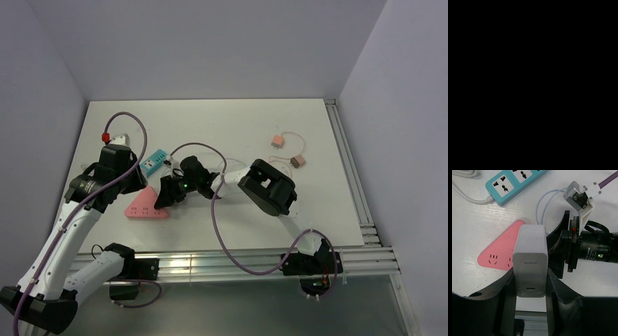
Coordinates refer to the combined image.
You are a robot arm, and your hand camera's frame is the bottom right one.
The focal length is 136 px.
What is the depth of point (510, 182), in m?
0.28
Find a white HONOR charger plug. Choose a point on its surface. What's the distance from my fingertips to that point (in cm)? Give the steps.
Where the fingertips would meet: at (532, 269), depth ≈ 14.9 cm
White HONOR charger plug: at (530, 256), depth ≈ 10.8 cm
Forward = object depth - fingertip depth = 10.8 - 14.9 = -4.1 cm
Right of the fingertips ≈ 0.0 cm
Down from the fingertips ≈ -1.5 cm
Distance = sqrt(forward^2 + right^2 + down^2) = sqrt((-4.1)^2 + 0.0^2 + (-1.5)^2) = 4.4 cm
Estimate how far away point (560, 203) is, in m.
0.34
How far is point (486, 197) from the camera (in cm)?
30.7
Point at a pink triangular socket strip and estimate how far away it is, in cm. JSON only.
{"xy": [498, 260], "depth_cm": 30.5}
